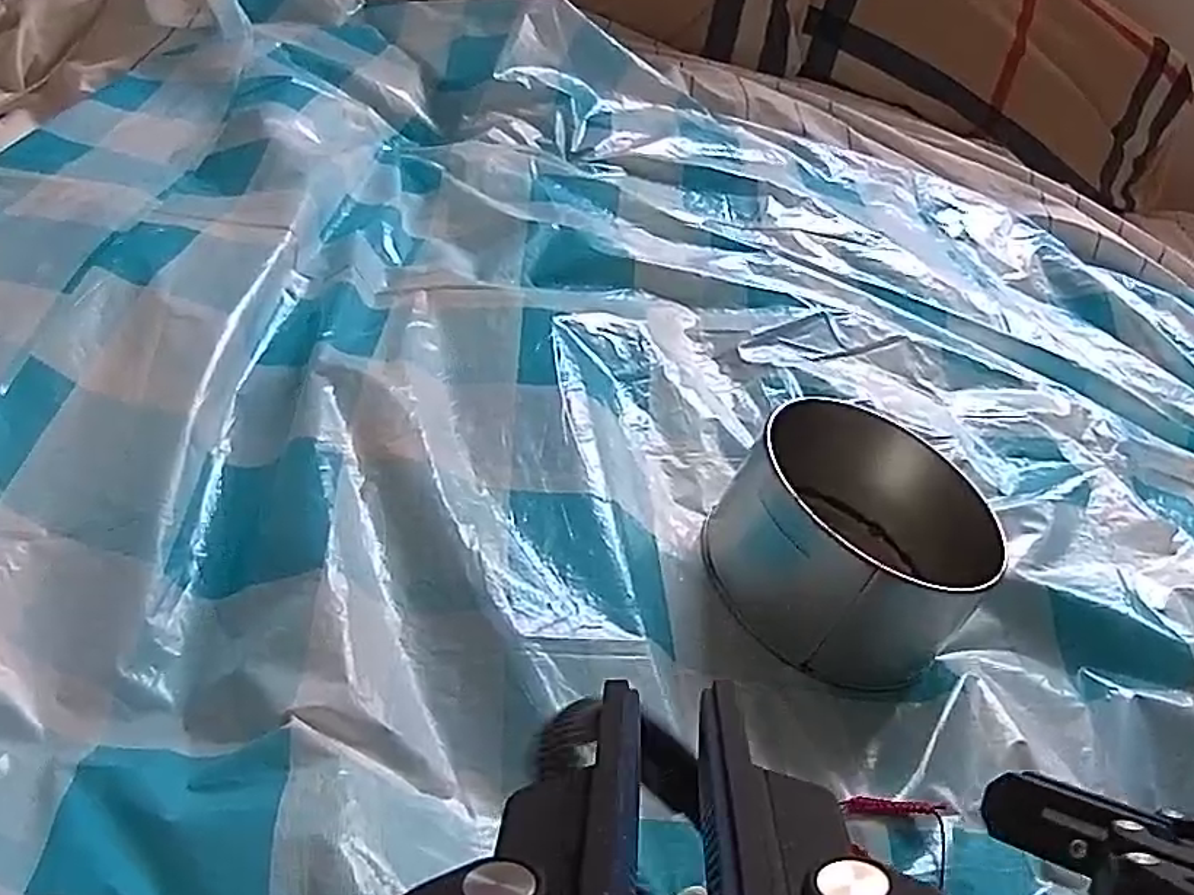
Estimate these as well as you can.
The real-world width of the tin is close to 3 inches.
